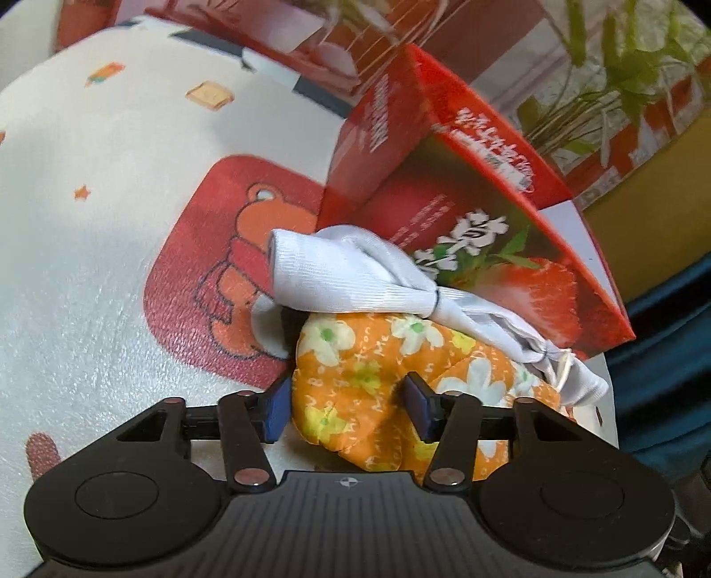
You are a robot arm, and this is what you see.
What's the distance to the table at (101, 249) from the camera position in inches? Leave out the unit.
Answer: 4.9
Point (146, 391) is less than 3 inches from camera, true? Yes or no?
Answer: no
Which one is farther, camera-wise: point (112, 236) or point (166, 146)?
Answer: point (166, 146)
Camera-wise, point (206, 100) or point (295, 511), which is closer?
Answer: point (295, 511)
